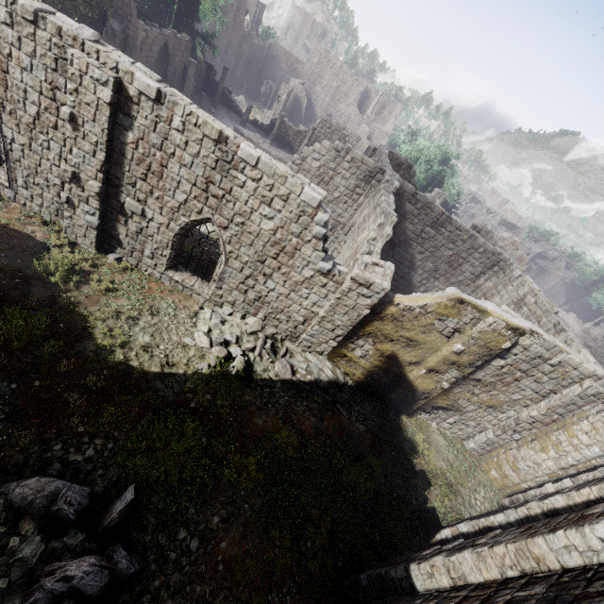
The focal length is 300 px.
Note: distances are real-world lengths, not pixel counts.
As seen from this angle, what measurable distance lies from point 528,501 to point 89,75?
56.8 feet

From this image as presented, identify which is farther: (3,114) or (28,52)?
(3,114)

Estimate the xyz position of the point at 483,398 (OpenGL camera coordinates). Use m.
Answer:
(7.70, -4.10, -12.80)

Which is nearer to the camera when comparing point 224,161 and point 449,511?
point 224,161

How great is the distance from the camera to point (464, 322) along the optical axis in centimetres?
1072

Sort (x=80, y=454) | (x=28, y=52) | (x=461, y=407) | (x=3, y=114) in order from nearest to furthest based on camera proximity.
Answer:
(x=80, y=454) < (x=28, y=52) < (x=3, y=114) < (x=461, y=407)

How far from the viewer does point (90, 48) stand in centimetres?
821

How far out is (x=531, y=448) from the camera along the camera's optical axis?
12.5 meters

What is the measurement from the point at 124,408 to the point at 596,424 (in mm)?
15954

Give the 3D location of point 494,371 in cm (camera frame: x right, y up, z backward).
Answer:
(753, -271, -1178)

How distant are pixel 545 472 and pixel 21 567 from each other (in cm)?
1627

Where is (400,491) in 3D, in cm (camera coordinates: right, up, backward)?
(351, -673, -1074)

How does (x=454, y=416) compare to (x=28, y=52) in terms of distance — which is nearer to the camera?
(x=28, y=52)

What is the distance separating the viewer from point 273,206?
973 centimetres

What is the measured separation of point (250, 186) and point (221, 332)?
5474 millimetres

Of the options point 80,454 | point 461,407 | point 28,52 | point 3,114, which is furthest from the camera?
point 461,407

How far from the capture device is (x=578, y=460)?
445 inches

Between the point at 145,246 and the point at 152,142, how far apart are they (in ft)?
12.7

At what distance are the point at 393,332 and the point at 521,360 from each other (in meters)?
4.82

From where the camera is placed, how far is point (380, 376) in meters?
13.0

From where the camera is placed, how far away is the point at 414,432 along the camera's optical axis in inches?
523

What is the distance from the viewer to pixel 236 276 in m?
11.6

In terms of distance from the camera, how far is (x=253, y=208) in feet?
32.5
